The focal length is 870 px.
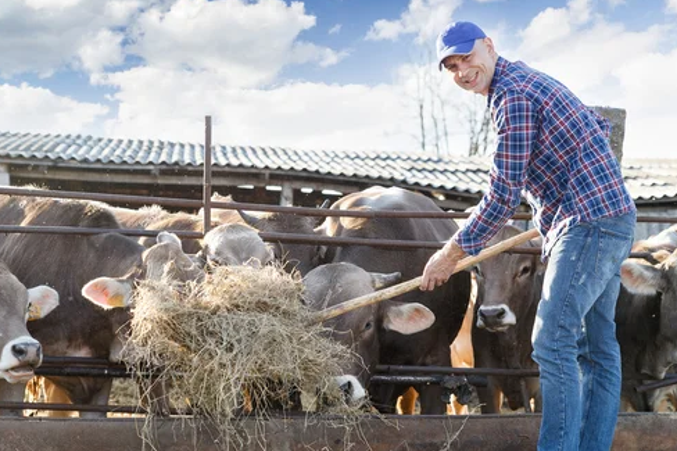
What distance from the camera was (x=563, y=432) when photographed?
3.75 meters

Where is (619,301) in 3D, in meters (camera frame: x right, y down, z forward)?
(2.01, 0.55, 6.27)

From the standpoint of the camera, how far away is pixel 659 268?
5.85 m

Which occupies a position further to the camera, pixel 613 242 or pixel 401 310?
pixel 401 310

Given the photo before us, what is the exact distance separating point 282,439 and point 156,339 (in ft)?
2.67

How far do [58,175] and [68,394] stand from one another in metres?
7.09

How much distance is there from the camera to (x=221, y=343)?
3993 mm

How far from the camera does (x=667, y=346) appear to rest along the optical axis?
5910 millimetres

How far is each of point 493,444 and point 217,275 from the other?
166cm

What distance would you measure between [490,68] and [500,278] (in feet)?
7.49

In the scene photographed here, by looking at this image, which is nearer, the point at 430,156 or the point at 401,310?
the point at 401,310

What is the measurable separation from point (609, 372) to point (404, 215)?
192cm

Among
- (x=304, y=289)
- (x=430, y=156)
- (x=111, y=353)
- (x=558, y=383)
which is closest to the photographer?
(x=558, y=383)

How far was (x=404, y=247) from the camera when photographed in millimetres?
5684

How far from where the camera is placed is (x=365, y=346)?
497cm

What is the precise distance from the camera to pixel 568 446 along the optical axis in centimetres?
375

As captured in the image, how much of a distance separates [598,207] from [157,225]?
139 inches

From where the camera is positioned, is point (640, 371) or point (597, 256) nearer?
point (597, 256)

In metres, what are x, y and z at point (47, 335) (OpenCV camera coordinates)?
(-1.90, 0.72, 5.66)

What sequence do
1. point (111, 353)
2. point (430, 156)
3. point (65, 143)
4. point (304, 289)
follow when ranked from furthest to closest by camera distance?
point (430, 156)
point (65, 143)
point (111, 353)
point (304, 289)

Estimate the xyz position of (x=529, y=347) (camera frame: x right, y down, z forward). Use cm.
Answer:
(138, 89, 636)

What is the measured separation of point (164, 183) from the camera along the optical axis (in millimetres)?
12914

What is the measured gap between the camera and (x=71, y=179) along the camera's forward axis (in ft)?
41.9
